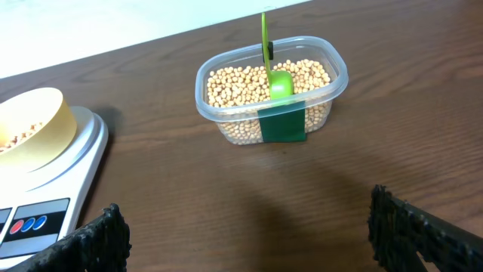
Query: How far must you still advance to be level with the green scoop at <278, 75>, in cm? Digits only.
Result: 20.7
Query: Are the gripper and the green scoop at <278, 75> aligned to within 2 centimeters? Reply YES or NO.
Result: NO
Query: Forward distance along the gripper's pointing direction, fingertips to the bowl at <31, 124>, in cm? Digits only.
Result: 24.1
